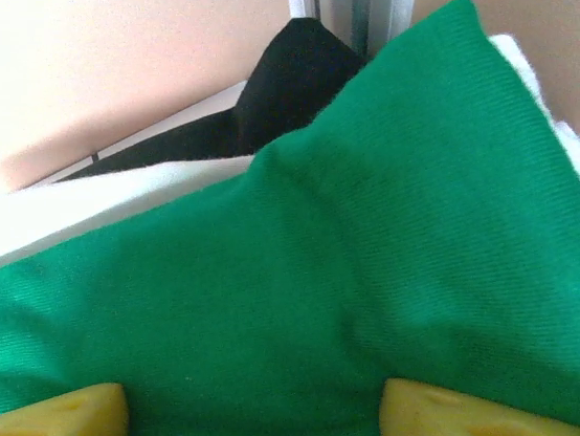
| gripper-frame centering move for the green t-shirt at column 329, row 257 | right: 0.6 inches / up: 1.3 inches |
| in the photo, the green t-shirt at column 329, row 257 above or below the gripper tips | above |
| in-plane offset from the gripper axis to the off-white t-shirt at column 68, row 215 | left: 1.9 inches / up: 1.3 inches |
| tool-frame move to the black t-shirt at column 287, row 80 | right: 0.4 inches / up: 2.5 inches / forward: 2.9 inches |
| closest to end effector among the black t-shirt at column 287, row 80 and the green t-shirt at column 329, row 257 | the green t-shirt |
